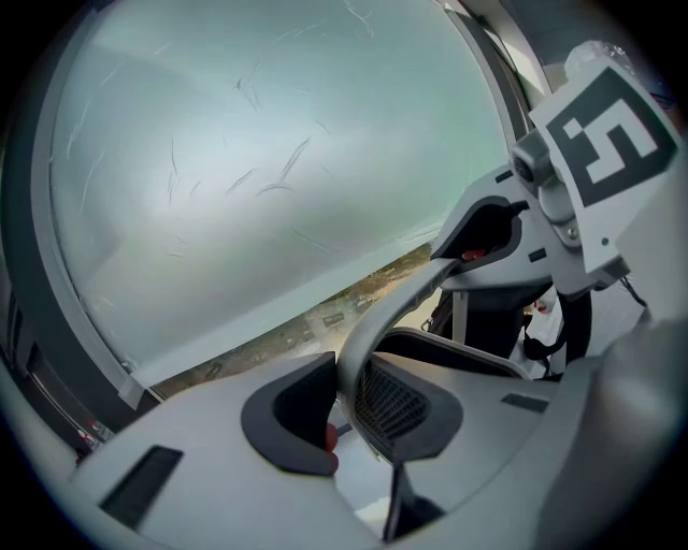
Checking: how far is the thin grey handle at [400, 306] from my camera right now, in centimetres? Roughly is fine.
Close to 10cm.
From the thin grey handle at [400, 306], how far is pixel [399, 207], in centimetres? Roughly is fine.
Roughly 26cm in a straight line.
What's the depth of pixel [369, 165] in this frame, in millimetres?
I'd estimate 255mm.
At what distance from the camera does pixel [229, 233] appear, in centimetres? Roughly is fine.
Roughly 20cm.
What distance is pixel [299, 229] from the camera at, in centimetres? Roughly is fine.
Estimated at 24cm.
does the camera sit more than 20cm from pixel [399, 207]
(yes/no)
yes
